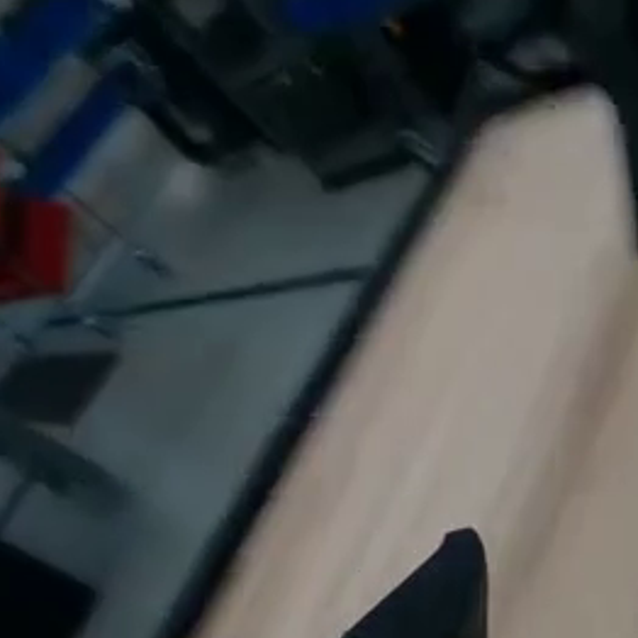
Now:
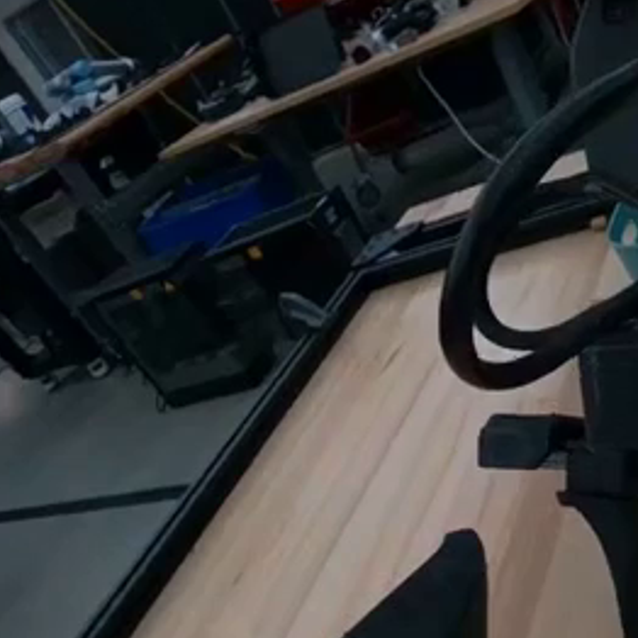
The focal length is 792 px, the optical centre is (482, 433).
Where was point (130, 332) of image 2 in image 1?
[285, 115]
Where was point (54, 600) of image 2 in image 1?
[250, 376]
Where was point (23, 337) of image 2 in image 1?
[191, 126]
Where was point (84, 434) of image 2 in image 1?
[256, 220]
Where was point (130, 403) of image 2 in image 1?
[292, 186]
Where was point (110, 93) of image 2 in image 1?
out of view
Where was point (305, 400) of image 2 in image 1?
[427, 238]
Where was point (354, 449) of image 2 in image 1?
[465, 291]
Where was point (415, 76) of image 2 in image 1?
out of view
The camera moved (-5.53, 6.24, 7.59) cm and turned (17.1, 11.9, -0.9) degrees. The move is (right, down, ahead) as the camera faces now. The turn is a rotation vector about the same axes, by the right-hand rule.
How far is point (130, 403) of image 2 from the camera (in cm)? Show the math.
Same point in image 1: (292, 186)
Lens distortion: small
With the camera's turn undone = (292, 186) rotated by (-17.1, -11.9, 0.9) degrees = (122, 418)
Shift in y = 418 - 403 = 15 px
Pixels from centre = 418 - 433 = -15 px
Depth = (focal length · move down - pixels from centre · move ahead) / shift = (792 · 6.24 - (-15) · 7.59) / 15 = (4942.08 - (-113.85)) / 15 = 5055.93 / 15 = 337.1 cm
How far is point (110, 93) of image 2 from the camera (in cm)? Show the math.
Same point in image 1: out of view, so can't triangulate
Estimated depth ≈ 356.4 cm
